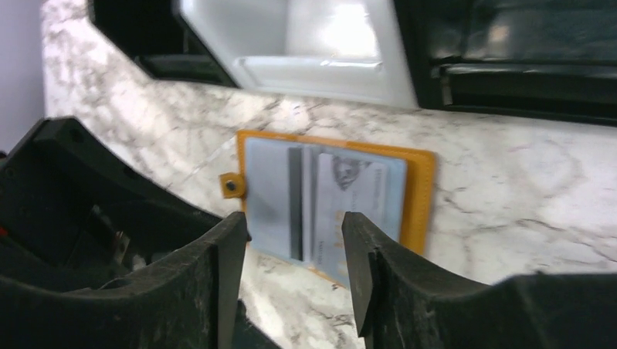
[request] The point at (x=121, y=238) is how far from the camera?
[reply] 20.6 centimetres
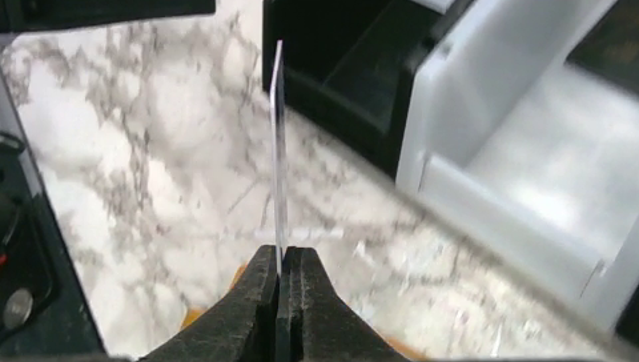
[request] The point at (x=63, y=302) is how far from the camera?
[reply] 42.0 centimetres
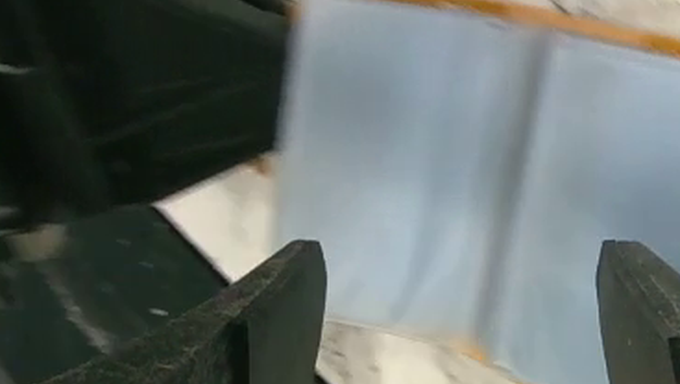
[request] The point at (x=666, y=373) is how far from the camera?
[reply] 8.9 centimetres
